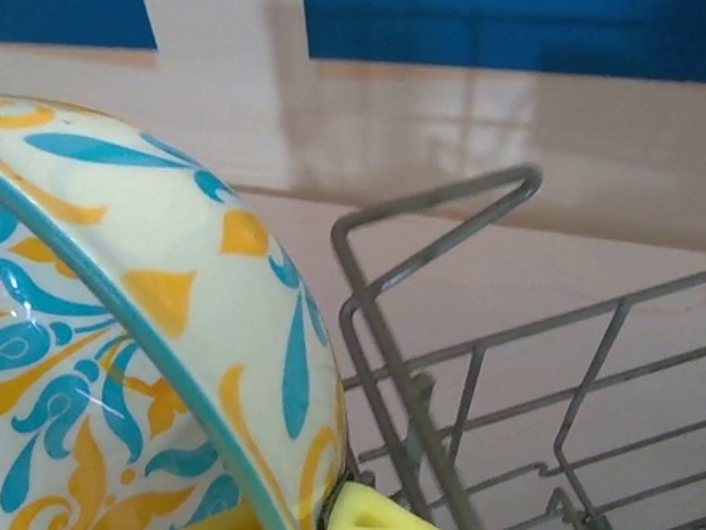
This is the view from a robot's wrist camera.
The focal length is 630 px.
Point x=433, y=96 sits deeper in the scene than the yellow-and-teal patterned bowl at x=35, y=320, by 324mm.
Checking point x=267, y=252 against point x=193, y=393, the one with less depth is point x=193, y=393.
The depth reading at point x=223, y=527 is 76mm.
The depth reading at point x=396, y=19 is 427mm.
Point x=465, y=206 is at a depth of 525mm.
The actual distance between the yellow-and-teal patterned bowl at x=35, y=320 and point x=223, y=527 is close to 86mm.
